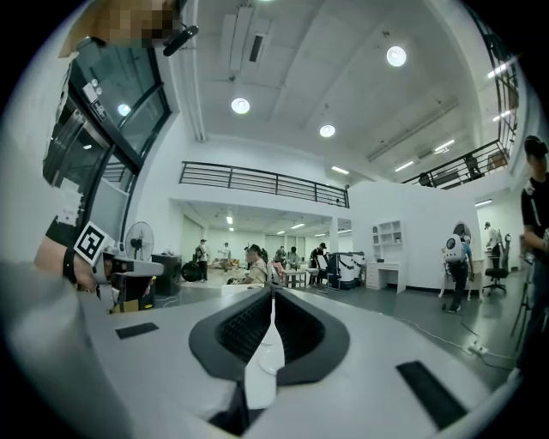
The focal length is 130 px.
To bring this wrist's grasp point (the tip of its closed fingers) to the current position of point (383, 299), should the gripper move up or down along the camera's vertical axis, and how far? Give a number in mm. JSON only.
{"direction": "down", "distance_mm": 1598}

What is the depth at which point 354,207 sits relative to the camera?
4425 millimetres

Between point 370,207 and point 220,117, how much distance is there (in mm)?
6137

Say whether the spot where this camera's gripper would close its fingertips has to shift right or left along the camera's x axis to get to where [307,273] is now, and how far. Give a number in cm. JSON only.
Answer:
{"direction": "right", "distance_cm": 109.1}

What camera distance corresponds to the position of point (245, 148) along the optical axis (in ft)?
13.665

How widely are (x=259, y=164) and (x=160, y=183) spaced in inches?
117.90

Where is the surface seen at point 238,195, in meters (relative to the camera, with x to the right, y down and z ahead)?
(-1.047, -0.815, 3.526)

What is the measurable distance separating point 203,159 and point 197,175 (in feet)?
2.216

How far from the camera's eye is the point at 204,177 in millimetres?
3454

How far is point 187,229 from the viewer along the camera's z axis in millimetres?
4395

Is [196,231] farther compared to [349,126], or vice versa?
[196,231]

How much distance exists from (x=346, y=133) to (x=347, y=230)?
172.42 inches

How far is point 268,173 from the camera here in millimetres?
4076

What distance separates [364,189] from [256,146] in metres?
4.217

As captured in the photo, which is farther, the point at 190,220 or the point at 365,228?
the point at 190,220

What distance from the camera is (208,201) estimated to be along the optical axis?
10.629 ft

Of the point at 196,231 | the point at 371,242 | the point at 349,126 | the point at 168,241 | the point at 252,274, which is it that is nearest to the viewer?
the point at 252,274

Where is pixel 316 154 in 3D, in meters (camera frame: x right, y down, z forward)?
(1.654, -2.795, 4.726)

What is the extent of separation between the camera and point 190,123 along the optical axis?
2973 mm

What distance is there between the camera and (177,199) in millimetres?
2991

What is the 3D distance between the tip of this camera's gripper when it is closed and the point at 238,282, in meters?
2.101

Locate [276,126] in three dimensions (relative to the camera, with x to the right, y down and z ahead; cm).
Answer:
(6.0, -382.8, 436.8)

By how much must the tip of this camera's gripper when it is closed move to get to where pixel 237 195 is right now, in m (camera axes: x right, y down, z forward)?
(-1.062, -0.867, 3.410)

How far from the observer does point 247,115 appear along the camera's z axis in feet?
12.848

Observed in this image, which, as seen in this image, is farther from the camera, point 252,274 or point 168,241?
point 168,241

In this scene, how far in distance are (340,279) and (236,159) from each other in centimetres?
490.3

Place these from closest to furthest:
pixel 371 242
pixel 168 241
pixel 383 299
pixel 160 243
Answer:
1. pixel 383 299
2. pixel 160 243
3. pixel 168 241
4. pixel 371 242
